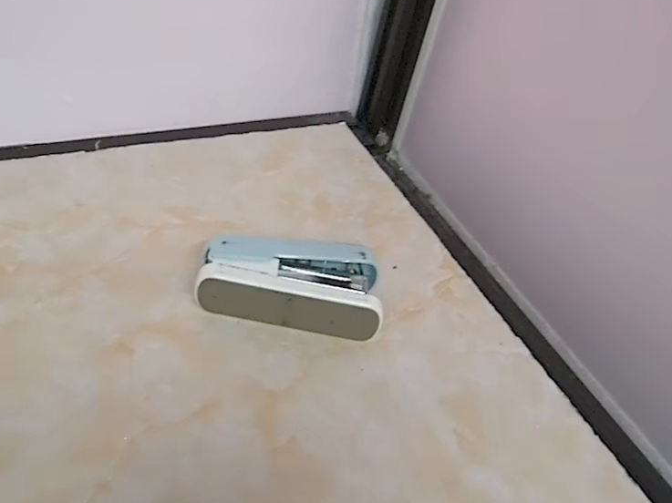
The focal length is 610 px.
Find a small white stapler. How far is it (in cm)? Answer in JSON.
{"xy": [284, 282], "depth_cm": 34.4}
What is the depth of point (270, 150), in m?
0.486
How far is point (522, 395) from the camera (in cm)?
35.0
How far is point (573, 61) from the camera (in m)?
0.404
